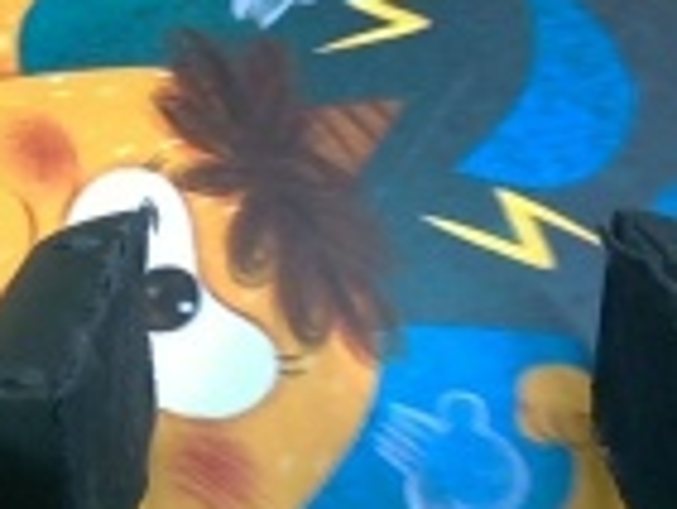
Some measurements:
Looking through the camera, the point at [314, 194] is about 126 millimeters away.
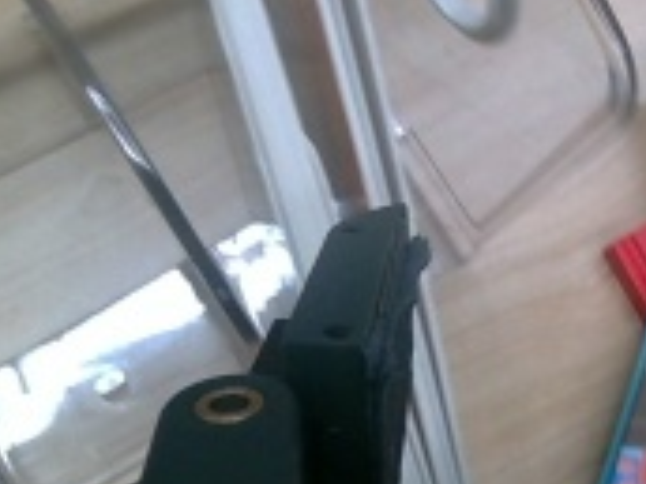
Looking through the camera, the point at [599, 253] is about 277 millimeters away.
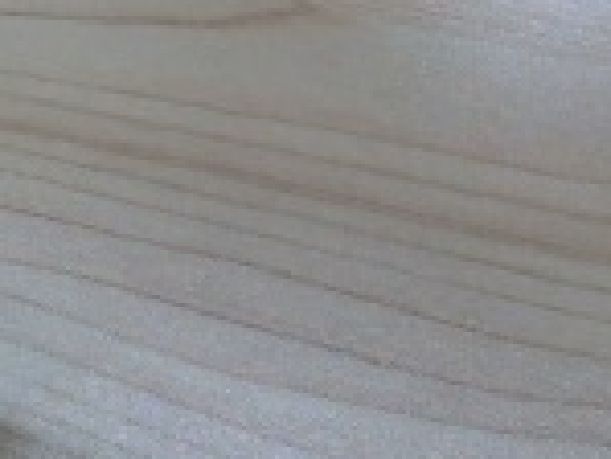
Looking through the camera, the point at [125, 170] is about 115 millimeters away.
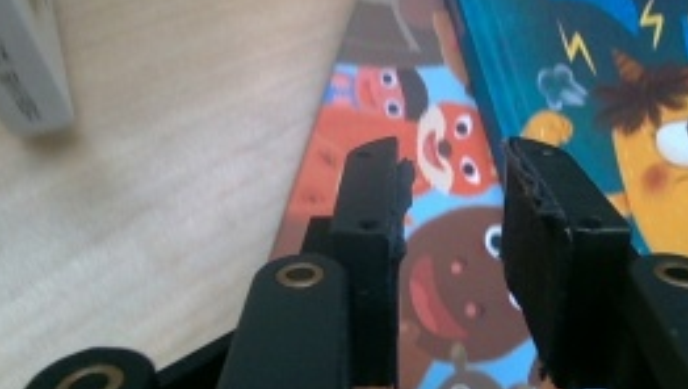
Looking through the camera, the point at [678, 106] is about 179 millimeters away.
